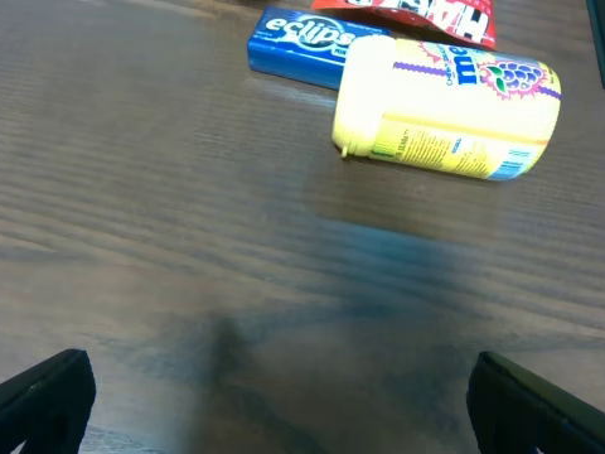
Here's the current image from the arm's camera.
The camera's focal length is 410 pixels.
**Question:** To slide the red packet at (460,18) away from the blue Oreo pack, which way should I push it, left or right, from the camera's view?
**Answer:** Right

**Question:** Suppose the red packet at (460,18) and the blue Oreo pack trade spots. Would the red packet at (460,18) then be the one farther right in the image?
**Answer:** No

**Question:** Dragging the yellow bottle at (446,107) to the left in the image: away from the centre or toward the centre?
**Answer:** Toward the centre

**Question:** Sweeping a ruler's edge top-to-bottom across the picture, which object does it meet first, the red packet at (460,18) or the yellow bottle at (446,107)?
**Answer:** The red packet

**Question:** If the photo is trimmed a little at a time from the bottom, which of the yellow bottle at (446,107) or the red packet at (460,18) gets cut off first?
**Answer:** The yellow bottle

